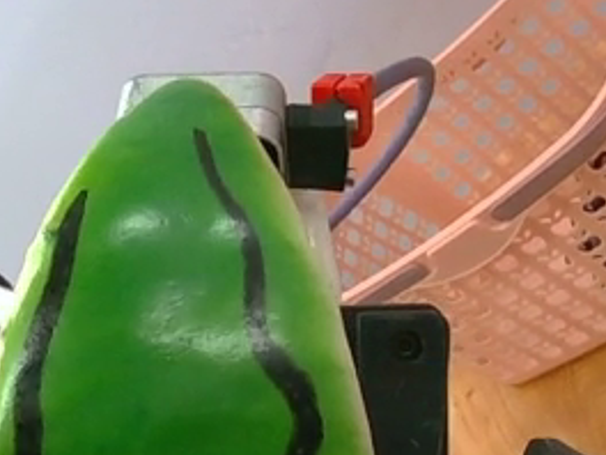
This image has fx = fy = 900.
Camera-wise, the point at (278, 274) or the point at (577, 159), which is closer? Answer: Going with the point at (278, 274).
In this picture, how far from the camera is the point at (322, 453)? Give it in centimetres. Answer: Looks like 11.9 cm.
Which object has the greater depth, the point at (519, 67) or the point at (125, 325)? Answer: Farther: the point at (519, 67)
